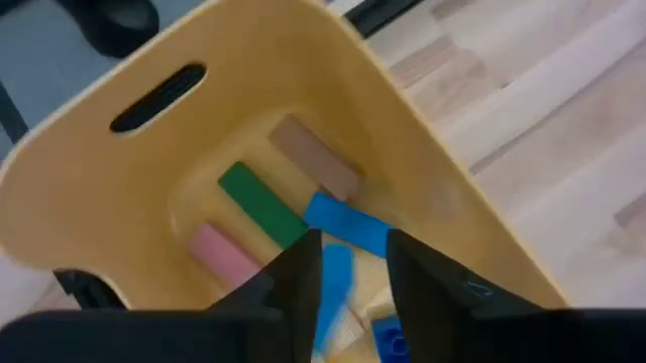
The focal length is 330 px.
(1) Which arrow key, left or right, moves a cursor on this image from the pink bar located at x=214, y=248 toward the blue block located at x=350, y=226?
A) right
B) left
Solution: A) right
(2) After turning this image 90 degrees to the right, is the pink bar located at x=214, y=248 in the bottom or top half?
A) bottom
B) top
Solution: B) top
(3) Viewing the camera frame correctly, on which side of the gripper is the green bar located at x=254, y=197, right or left?
A) left
B) right
Solution: A) left
